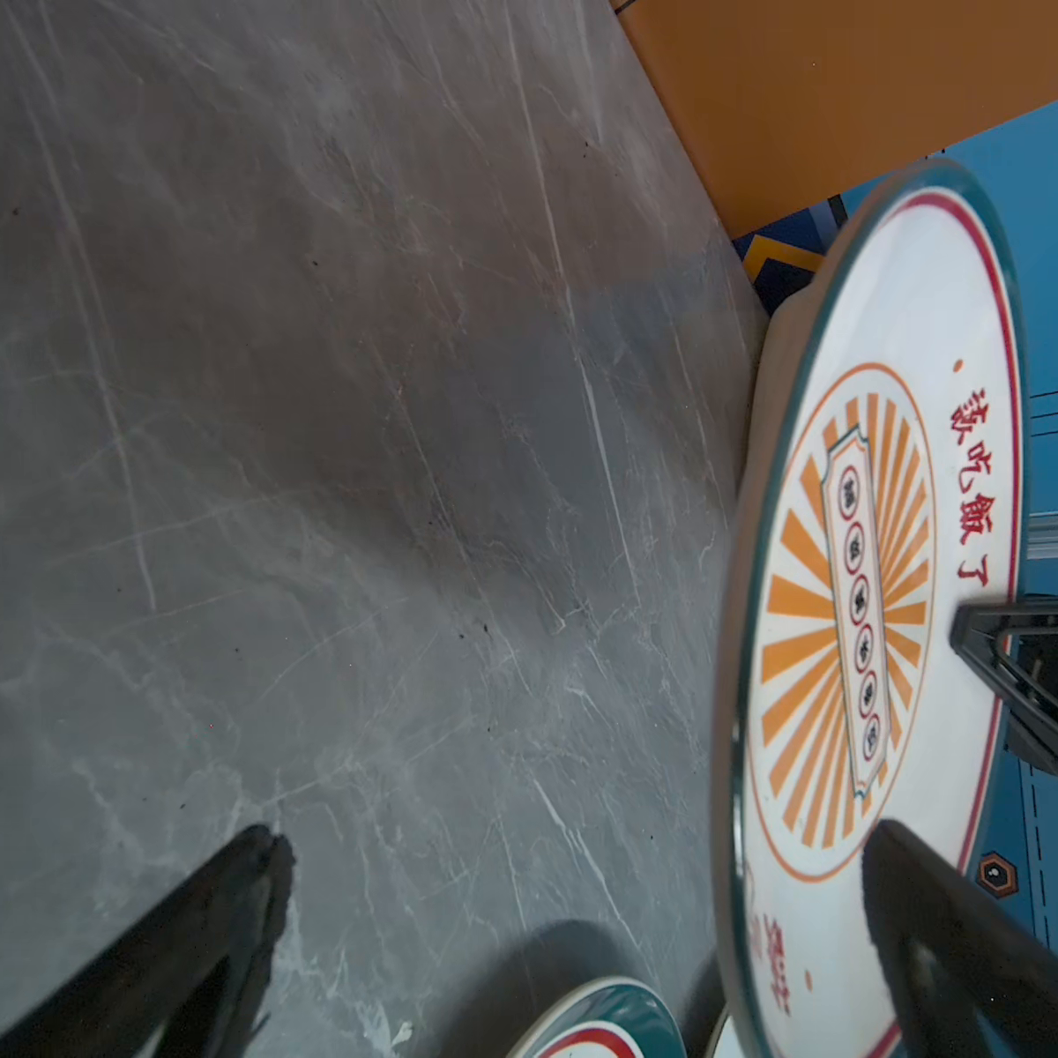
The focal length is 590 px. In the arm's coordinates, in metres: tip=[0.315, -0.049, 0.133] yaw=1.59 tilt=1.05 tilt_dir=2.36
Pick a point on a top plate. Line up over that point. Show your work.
Top plate: pixel (881, 509)
Spot straight below the gripper: (230, 765)
Gap right in the picture ≈ 0.097 m
Gap up in the picture ≈ 0.064 m
Picture right, in the arm's axes = (cos(yaw), sin(yaw)) = (cos(1.59), sin(1.59)) = (-0.019, 1.000)
Picture up, in the arm's axes = (-sin(yaw), cos(yaw)) = (-1.000, -0.019)
Move = gap right * picture right + gap up * picture up = 0.097 * (-0.019, 1.000) + 0.064 * (-1.000, -0.019) = (-0.066, 0.096) m
New position = tip + move = (0.315, -0.049) + (-0.066, 0.096) = (0.249, 0.047) m
Length of the move = sqrt((-0.066)^2 + 0.096^2) = 0.116 m
Lined up before moving (within 0.02 m)? 0.116 >= 0.02, so no
